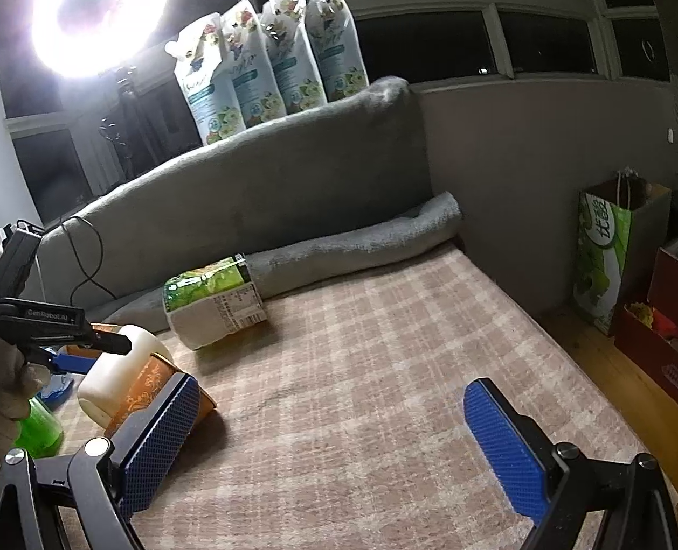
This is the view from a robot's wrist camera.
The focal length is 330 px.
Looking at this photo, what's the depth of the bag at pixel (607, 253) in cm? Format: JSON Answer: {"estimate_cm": 40.9}
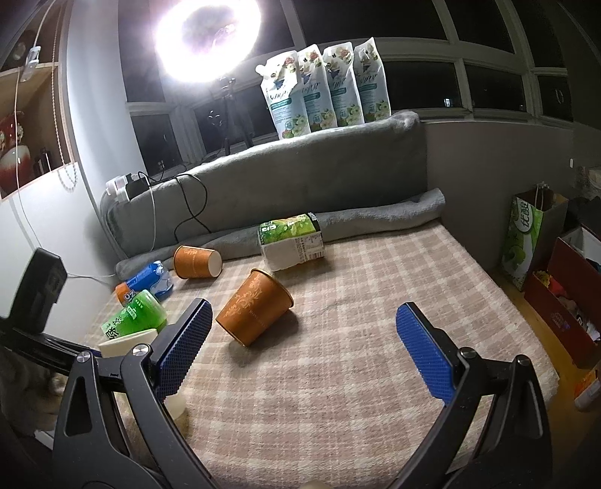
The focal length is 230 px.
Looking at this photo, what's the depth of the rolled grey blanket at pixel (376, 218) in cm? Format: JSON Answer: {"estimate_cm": 39.5}
